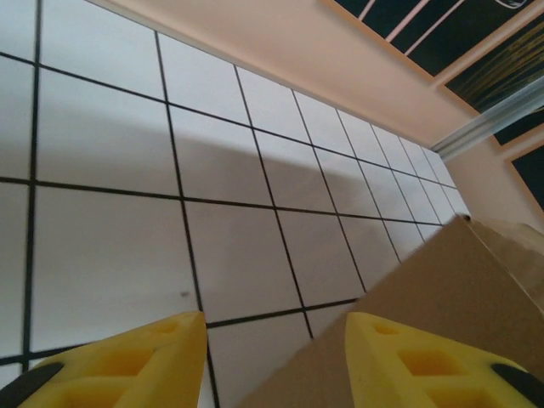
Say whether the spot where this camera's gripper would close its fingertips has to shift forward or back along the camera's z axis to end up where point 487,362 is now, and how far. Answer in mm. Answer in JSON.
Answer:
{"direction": "back", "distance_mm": 29}

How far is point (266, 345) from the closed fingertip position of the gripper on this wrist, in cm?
17.6

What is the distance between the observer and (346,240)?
38.7 cm

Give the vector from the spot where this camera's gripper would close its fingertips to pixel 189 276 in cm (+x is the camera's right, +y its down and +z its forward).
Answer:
(-6.0, 1.6, 14.7)

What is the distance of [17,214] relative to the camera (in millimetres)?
190

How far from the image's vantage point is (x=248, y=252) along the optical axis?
287 mm

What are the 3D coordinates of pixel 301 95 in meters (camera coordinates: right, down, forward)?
(0.045, -0.159, 0.485)

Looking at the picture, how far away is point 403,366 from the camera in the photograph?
63 millimetres

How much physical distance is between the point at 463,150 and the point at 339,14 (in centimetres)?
55.4

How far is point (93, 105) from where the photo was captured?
256 millimetres

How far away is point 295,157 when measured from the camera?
0.400m

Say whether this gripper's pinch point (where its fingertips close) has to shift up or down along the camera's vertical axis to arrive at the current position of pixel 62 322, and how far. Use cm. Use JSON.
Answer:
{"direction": "down", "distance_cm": 2.9}

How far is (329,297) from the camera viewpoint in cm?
32.2

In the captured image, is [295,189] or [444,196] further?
[444,196]

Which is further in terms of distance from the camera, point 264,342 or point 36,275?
point 264,342

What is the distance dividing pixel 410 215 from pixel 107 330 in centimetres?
46.7

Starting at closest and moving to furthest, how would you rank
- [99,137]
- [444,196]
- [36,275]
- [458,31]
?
1. [36,275]
2. [99,137]
3. [458,31]
4. [444,196]

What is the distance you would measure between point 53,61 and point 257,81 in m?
0.236

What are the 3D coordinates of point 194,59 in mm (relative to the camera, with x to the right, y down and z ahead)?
(-83, -159, 364)

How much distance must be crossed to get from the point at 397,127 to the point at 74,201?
639mm

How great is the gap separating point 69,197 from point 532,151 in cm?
87.1

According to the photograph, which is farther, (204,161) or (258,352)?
(204,161)

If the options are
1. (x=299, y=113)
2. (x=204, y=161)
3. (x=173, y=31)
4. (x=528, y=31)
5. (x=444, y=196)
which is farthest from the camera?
(x=444, y=196)

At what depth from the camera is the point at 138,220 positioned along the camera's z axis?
0.776 ft

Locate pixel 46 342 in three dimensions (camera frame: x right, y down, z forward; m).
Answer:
(-0.116, 0.070, 0.172)

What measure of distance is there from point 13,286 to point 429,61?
62.8 centimetres

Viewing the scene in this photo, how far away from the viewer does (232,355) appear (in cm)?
23.3
